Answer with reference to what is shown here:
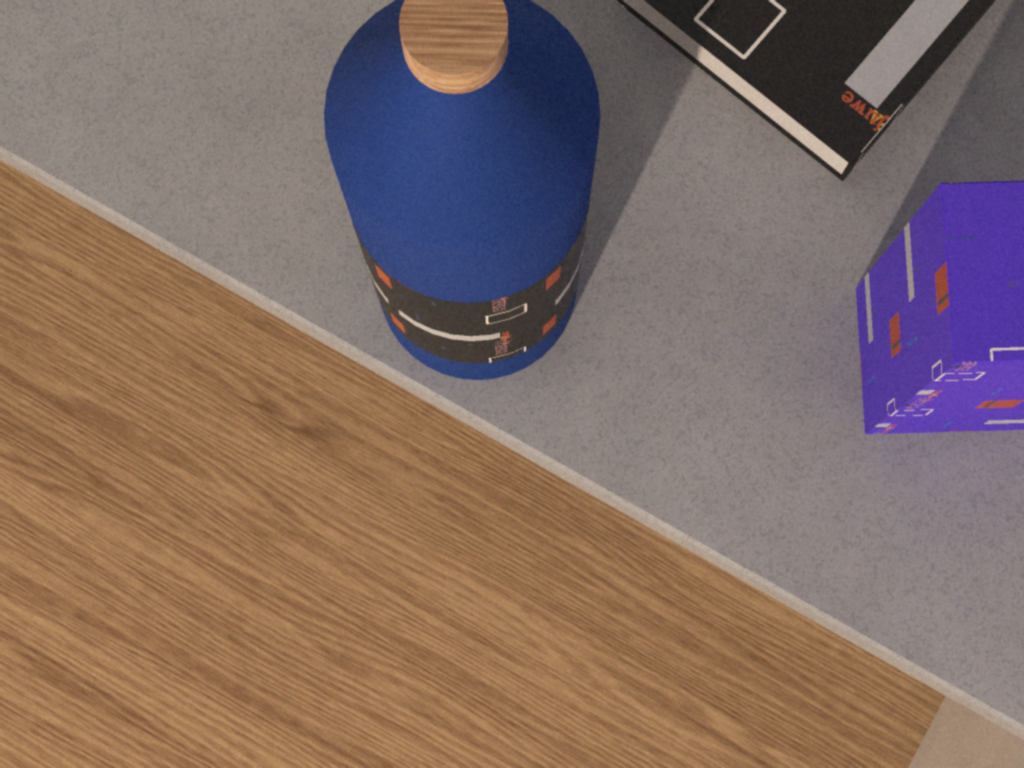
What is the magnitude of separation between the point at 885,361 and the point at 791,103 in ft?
0.42

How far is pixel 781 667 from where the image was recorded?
1.39 m

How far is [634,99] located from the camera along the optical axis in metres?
0.82

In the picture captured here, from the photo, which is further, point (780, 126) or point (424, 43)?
point (780, 126)

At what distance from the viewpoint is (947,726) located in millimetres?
1327

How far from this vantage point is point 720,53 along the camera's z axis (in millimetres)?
799

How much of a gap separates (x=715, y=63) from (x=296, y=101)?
0.620 feet

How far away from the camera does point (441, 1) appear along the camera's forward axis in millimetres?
502

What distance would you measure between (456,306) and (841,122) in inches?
9.13

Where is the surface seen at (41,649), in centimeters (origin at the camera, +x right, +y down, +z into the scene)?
(-36.1, 20.4, 139.5)

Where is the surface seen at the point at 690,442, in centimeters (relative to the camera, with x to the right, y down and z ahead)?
(7.8, 2.6, 79.4)

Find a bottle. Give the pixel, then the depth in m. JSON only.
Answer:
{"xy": [467, 175], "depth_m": 0.545}

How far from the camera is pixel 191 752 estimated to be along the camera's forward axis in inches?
54.38

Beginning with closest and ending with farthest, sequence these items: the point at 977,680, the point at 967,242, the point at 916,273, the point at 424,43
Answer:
the point at 424,43
the point at 967,242
the point at 916,273
the point at 977,680

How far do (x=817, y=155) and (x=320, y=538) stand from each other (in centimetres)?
69.5

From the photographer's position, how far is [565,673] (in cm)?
139.1

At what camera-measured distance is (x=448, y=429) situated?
1424 mm

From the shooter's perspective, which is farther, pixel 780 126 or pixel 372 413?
pixel 372 413
